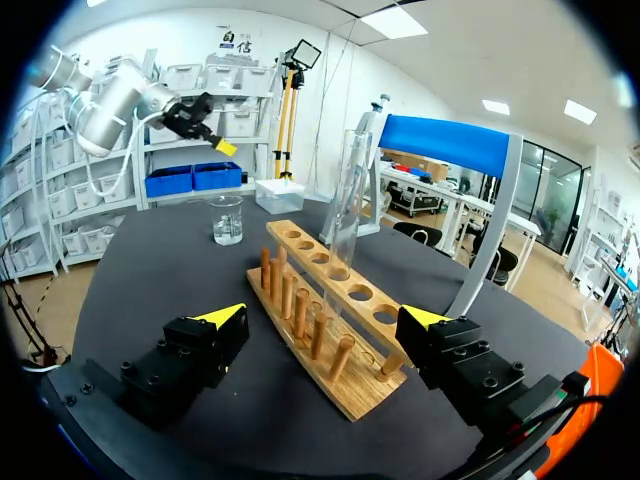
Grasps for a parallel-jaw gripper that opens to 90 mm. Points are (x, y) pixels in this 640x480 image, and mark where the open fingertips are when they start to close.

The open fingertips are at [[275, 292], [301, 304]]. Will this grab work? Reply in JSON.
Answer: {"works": true}

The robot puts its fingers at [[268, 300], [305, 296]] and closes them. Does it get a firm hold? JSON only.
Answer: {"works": true}

